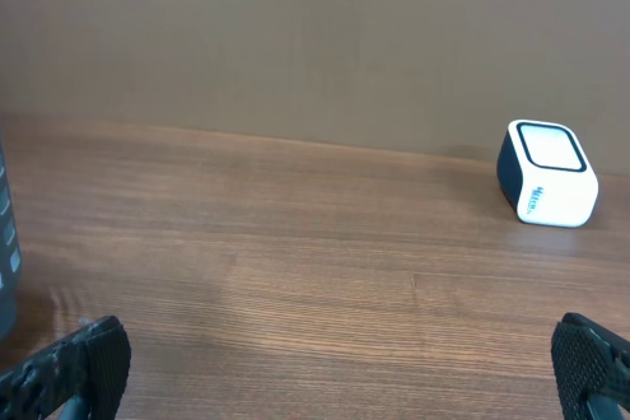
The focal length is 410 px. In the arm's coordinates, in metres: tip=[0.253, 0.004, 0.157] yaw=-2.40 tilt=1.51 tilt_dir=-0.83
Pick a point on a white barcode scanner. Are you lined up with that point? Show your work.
White barcode scanner: pixel (547, 177)
Where the gripper would land if lowered straight down: below the image
Error right in the image ~ 0.239 m
Error up in the image ~ 0.342 m
Image right, in the arm's axes = (cos(yaw), sin(yaw)) = (cos(-2.40), sin(-2.40)) = (-0.737, -0.675)
Image up, in the arm's axes = (-sin(yaw), cos(yaw)) = (0.675, -0.737)
Move = error right * image right + error up * image up = 0.239 * (-0.737, -0.675) + 0.342 * (0.675, -0.737) = (0.055, -0.413) m
Target = tip + move = (0.253, 0.004) + (0.055, -0.413) = (0.308, -0.409) m
Distance to move = sqrt(0.055**2 + (-0.413)**2) = 0.417 m
Lined up (within 0.02 m)? 0.417 >= 0.02, so no
